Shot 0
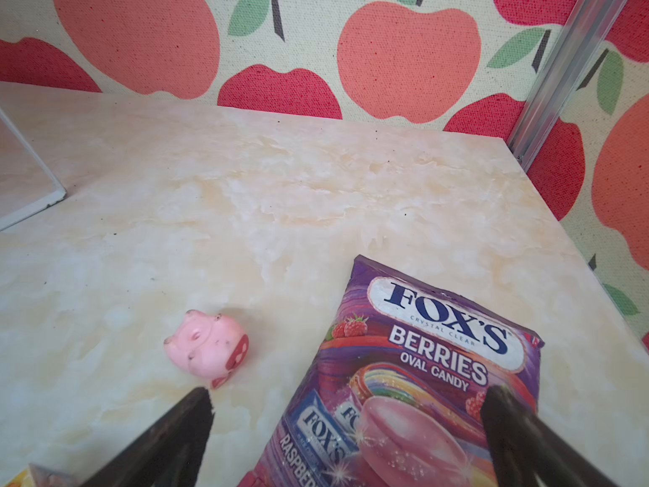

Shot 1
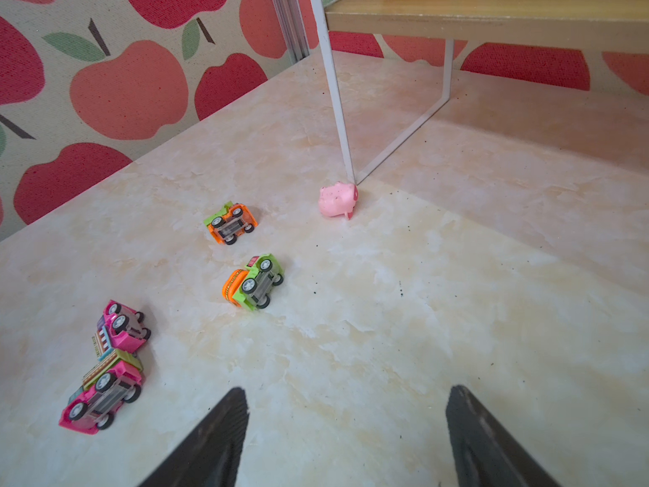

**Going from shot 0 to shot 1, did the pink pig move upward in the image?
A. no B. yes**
B

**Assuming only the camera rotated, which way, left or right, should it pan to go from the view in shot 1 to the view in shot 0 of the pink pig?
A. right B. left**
A

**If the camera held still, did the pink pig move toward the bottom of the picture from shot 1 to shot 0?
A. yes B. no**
A

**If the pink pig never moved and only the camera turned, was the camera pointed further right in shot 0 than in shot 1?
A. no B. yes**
B

